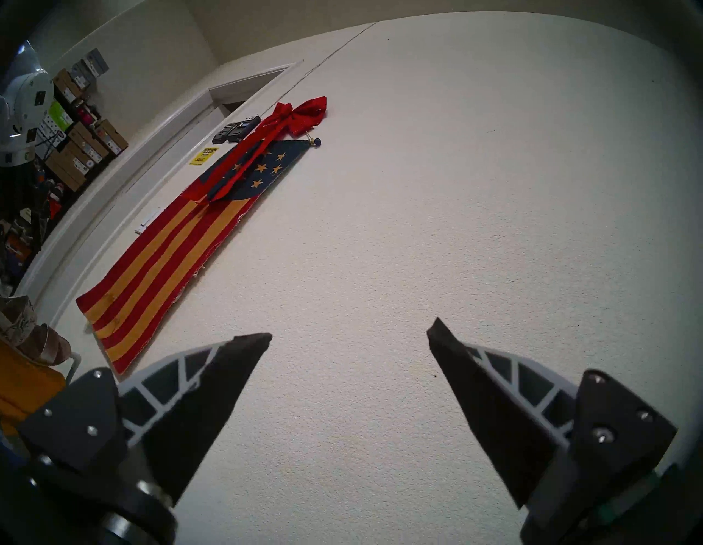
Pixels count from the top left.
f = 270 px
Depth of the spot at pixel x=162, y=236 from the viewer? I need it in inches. 27 in
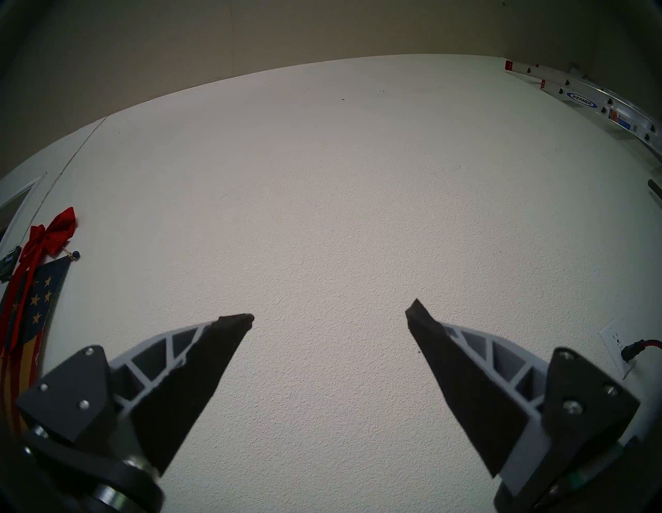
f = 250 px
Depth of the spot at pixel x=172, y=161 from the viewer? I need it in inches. 33 in
